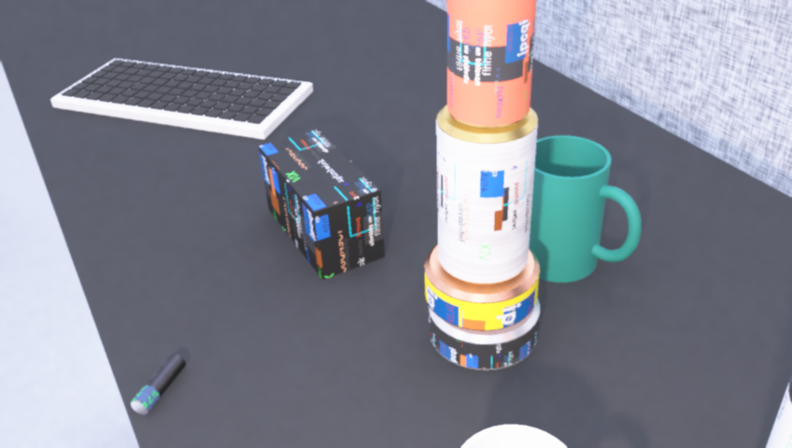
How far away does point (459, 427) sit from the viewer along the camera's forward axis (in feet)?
1.78

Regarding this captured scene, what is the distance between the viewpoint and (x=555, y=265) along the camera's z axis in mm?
655

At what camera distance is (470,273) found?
0.55 m

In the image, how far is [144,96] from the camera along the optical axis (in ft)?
3.15

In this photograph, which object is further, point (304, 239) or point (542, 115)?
point (542, 115)

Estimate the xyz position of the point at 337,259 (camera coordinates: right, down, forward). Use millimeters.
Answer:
(-51, 30, 676)

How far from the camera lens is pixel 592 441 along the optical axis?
1.730 ft

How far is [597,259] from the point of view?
677mm

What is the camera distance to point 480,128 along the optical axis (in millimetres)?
490

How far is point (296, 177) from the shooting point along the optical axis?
682 mm

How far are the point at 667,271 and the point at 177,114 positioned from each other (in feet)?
1.90

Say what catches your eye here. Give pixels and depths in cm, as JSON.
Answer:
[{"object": "keyboard", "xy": [186, 97], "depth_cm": 95.4}, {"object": "battery", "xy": [158, 384], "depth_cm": 56.9}]

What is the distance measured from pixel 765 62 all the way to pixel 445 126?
2.030 feet

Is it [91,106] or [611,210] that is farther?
[91,106]

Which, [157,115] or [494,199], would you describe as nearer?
[494,199]

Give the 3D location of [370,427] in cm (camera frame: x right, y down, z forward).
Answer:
(-1.8, 14.2, 54.5)

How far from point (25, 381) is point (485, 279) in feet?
4.40

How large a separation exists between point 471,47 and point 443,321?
0.21 m
